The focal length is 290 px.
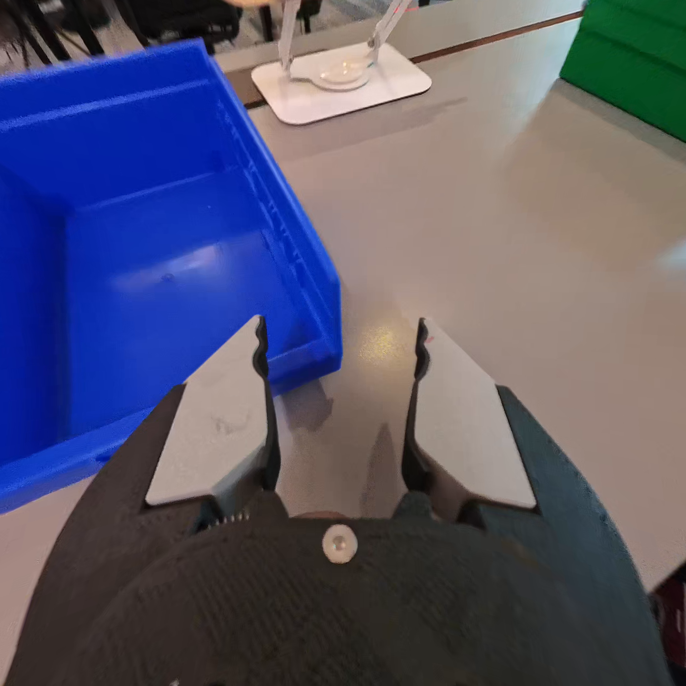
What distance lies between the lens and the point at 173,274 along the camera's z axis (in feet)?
0.853

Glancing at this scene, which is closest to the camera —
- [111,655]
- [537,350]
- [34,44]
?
[111,655]

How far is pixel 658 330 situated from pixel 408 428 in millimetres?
288

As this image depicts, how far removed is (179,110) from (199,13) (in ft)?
5.805

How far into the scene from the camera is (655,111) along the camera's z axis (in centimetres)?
34.7

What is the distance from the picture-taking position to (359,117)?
14.66 inches

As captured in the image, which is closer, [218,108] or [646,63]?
[218,108]

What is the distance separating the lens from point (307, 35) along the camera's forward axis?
0.481 meters

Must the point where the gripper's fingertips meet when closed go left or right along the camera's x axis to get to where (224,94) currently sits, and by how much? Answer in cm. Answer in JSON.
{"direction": "left", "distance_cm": 9.0}

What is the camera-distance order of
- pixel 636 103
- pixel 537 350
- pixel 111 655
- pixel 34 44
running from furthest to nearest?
1. pixel 34 44
2. pixel 636 103
3. pixel 537 350
4. pixel 111 655

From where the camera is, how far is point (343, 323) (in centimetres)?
23.9

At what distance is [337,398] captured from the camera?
21.1 cm

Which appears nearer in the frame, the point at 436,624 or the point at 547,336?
the point at 436,624

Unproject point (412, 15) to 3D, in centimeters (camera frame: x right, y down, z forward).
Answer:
(12.4, -58.6, 51.5)

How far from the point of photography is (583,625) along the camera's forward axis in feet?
0.139

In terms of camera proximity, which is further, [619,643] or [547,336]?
[547,336]

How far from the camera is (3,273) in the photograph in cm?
21.4

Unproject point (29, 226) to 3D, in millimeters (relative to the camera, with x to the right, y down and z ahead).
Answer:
(-278, -103, 255)

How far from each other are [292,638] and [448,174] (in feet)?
1.259

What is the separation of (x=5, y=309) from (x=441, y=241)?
34.9cm

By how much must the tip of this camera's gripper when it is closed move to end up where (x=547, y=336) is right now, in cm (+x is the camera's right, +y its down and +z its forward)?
(16.5, 0.9, 7.9)

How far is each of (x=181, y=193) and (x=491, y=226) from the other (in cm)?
32.4

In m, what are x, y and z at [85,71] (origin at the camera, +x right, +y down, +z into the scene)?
(-0.205, -0.216, 0.229)

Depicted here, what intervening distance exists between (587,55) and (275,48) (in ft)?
1.461

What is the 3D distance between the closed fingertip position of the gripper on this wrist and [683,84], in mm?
492

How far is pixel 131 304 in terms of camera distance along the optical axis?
24.6 cm

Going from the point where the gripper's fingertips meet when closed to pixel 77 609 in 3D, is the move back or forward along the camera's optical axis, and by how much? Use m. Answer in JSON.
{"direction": "back", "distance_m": 0.107}
